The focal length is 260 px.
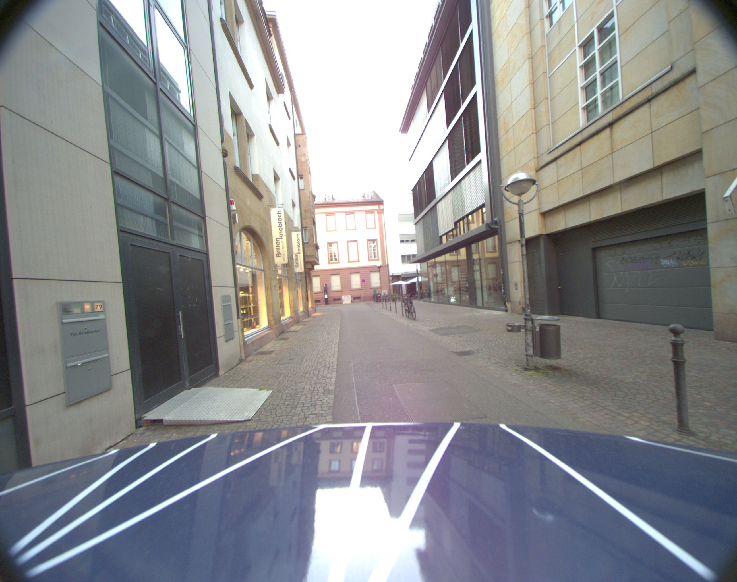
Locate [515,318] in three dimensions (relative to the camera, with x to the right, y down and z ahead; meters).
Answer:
(6.12, 1.02, 10.86)

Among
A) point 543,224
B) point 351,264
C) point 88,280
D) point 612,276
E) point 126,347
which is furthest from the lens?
point 351,264

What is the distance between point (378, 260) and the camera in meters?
35.6

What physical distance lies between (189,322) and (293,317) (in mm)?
9001

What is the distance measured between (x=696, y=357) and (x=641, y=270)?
10.2 feet

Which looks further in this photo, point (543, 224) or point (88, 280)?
point (543, 224)

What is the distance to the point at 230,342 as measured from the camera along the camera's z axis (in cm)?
557

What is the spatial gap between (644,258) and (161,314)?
10.9 m

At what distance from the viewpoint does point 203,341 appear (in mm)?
4740

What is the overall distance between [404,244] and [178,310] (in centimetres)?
3354

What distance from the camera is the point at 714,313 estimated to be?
511 cm

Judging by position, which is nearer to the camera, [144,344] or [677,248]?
[144,344]

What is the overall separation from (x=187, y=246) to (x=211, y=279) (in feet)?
2.40

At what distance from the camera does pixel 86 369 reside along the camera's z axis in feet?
8.35

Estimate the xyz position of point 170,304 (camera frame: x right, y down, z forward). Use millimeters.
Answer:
(-3009, 163, 3902)

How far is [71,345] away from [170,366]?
148 cm

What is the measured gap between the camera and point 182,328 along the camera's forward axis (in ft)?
13.8

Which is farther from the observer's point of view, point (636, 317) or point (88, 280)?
point (636, 317)

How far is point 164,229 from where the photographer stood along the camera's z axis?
479 cm

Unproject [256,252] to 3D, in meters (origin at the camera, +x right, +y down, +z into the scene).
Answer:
(-4.05, -1.47, 9.23)

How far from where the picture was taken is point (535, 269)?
1030cm

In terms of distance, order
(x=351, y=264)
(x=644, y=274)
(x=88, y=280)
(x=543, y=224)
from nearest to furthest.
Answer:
(x=88, y=280)
(x=644, y=274)
(x=543, y=224)
(x=351, y=264)

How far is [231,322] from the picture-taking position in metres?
5.85
